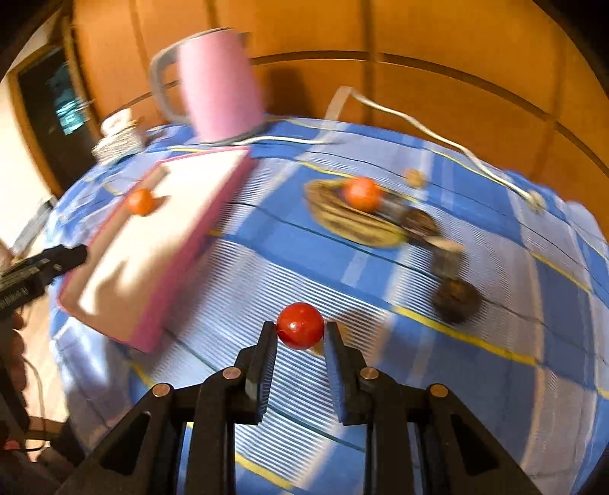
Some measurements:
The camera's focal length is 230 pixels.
[request] To grasp the small red tomato at pixel 299,325, what opening width is needed? (Unit: inches) No need to be exact.
[reply] approximately 1 in
[request] Please compare the small red tomato at pixel 299,325 and the pink electric kettle and say which is nearer to the camera.
[reply] the small red tomato
